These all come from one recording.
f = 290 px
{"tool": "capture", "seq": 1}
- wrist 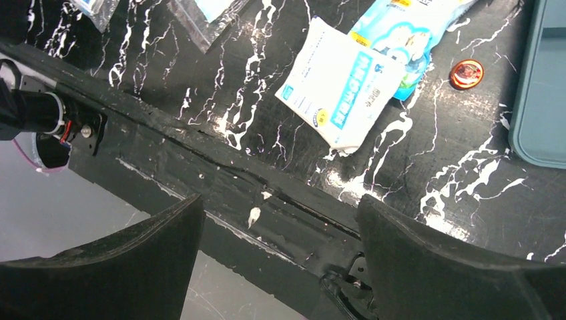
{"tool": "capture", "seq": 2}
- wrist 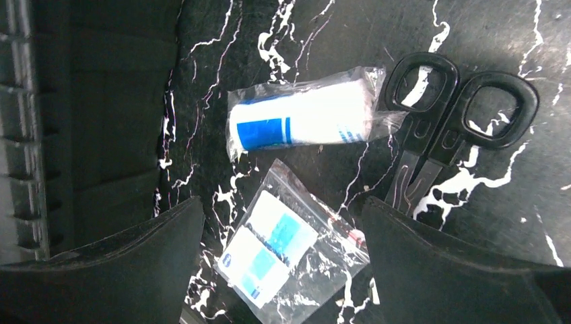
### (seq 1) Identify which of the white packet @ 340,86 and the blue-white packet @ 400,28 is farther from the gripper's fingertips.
The blue-white packet.

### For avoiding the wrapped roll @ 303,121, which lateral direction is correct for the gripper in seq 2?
Left.

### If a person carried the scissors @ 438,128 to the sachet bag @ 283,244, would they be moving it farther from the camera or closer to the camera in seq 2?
Farther.

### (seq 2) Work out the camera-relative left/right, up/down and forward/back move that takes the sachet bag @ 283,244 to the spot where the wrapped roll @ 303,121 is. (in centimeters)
1.1cm to the right, 8.1cm up, 6.0cm back.

